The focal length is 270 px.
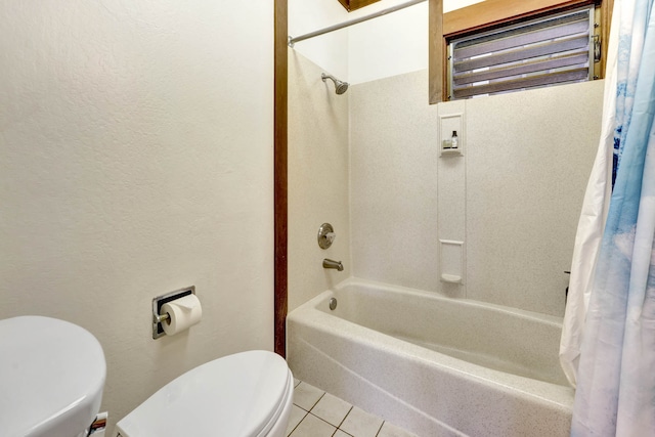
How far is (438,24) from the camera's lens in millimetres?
1692

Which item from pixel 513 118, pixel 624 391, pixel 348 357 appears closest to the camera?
pixel 624 391

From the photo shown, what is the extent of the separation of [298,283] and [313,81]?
124 cm

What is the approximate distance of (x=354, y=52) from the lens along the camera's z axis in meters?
2.00

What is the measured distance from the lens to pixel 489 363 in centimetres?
159

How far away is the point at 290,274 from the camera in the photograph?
1.56 metres

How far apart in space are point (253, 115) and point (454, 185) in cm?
125

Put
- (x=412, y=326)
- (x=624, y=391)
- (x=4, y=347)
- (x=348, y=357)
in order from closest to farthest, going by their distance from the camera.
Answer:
(x=4, y=347)
(x=624, y=391)
(x=348, y=357)
(x=412, y=326)

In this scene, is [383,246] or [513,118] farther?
[383,246]

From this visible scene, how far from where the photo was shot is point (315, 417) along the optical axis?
1.25m

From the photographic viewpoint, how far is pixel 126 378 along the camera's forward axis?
2.95 feet

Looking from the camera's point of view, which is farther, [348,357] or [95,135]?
[348,357]

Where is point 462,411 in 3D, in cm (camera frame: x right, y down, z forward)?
(52, 74, 105)

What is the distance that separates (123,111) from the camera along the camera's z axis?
86cm

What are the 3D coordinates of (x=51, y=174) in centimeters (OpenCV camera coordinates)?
(-74, -12, 73)

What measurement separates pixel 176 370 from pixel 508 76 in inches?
88.8

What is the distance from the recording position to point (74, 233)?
775mm

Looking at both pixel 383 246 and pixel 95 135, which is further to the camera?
pixel 383 246

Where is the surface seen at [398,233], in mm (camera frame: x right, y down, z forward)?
(499, 108, 1918)

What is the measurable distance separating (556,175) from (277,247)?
60.4 inches

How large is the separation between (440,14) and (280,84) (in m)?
1.12

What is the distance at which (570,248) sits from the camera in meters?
1.45

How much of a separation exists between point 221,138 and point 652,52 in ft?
4.49
